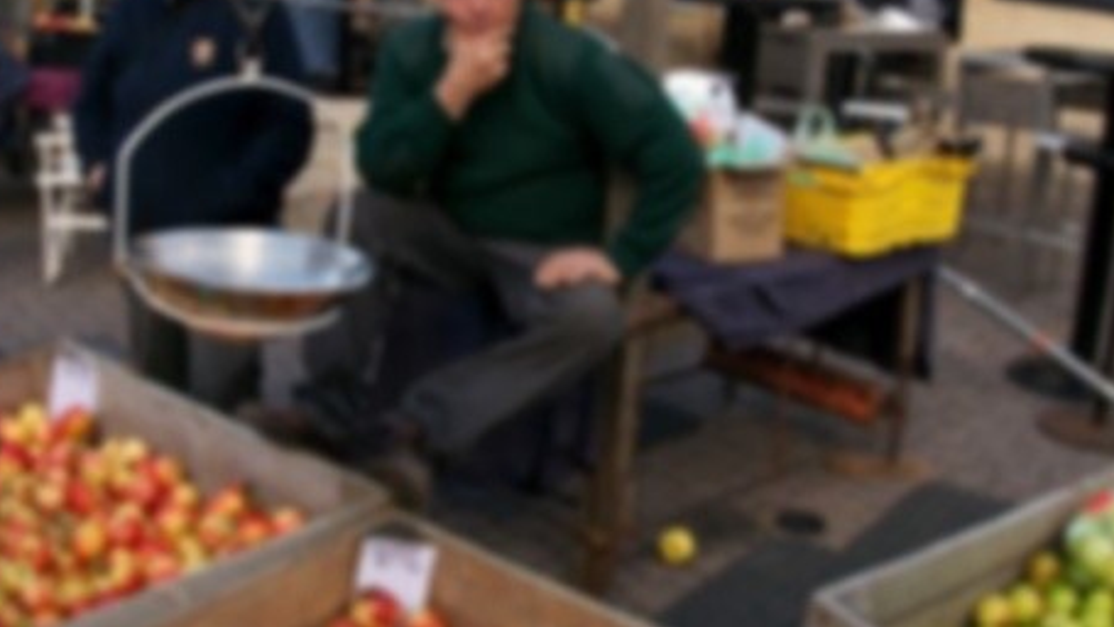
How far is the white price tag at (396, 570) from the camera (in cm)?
348.6
